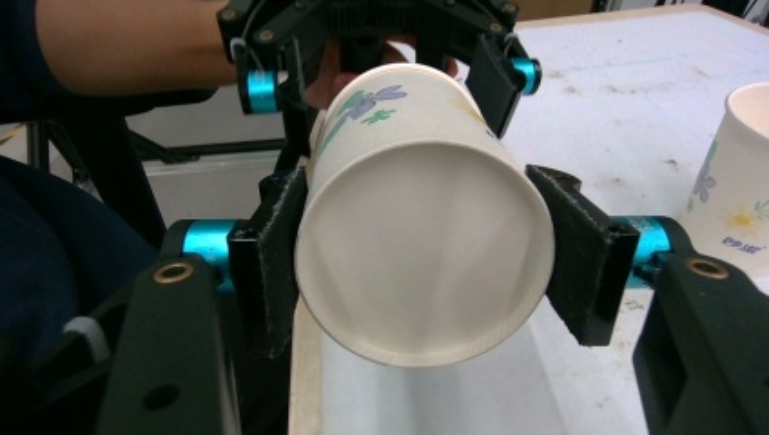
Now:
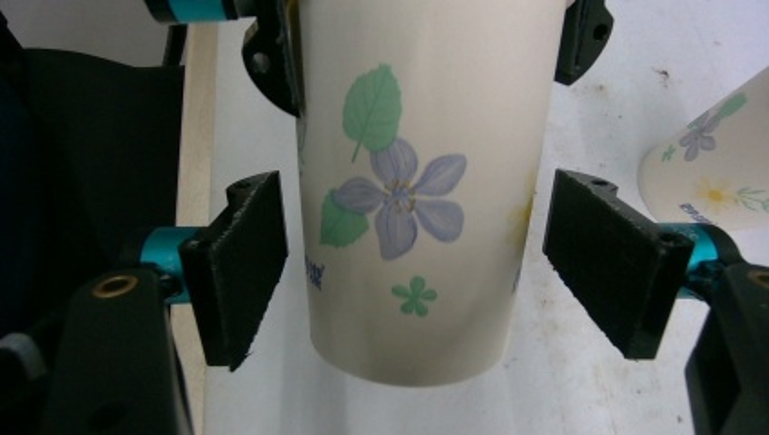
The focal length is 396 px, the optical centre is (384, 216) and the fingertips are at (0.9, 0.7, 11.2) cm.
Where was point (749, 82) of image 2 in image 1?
[718, 132]
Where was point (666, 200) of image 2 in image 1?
[709, 242]
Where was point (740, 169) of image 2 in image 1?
[744, 190]
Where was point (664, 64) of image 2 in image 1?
[670, 156]
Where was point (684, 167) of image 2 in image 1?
[705, 208]
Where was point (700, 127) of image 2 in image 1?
[701, 175]
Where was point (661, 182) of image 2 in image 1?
[698, 228]
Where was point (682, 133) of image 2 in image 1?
[693, 187]
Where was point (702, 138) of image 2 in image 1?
[705, 181]
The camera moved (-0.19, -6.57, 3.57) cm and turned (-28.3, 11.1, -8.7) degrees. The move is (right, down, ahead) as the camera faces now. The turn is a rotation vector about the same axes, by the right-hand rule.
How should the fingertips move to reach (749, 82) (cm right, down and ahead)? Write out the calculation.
Match in image 1: (718, 132)
Lens distortion: small
Without the rotation = (718, 132) rotated by (28.3, -11.1, 8.7) degrees = (680, -28)
Disparity in y = -28 − 82 = -110 px
Pixels from centre = -28 − 216 = -244 px
Depth = (focal length × move down − pixels from centre × move ahead) / disparity = (396 × (-6.57) − (-244) × 3.57) / (-110) = (-2601.72 − (-871.08)) / (-110) = -1730.64 / (-110) = 15.7 cm
Right of the camera ≈ 14.6 cm
Down from the camera ≈ -5.4 cm
From the fingertips = (right, down, depth) − fingertips = (14.6, -5.4, 15.7) − (0.9, 0.7, 11.2) = (13.7, -6.1, 4.5) cm
Would closing now pinch that exact spot? no
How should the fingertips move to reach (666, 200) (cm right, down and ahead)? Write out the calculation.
Match in image 1: (709, 242)
Lens distortion: small
Without the rotation = (709, 242) rotated by (28.3, -11.1, 8.7) degrees = (619, 88)
Disparity in y = 88 − 200 = -112 px
Pixels from centre = 88 − 216 = -128 px
Depth = (focal length × move down − pixels from centre × move ahead) / disparity = (396 × (-6.57) − (-128) × 3.57) / (-112) = (-2601.72 − (-456.96)) / (-112) = -2144.76 / (-112) = 19.1 cm
Right of the camera ≈ 13.8 cm
Down from the camera ≈ -0.8 cm
From the fingertips = (right, down, depth) − fingertips = (13.8, -0.8, 19.1) − (0.9, 0.7, 11.2) = (12.9, -1.5, 7.9) cm
Would closing now pinch that exact spot? no
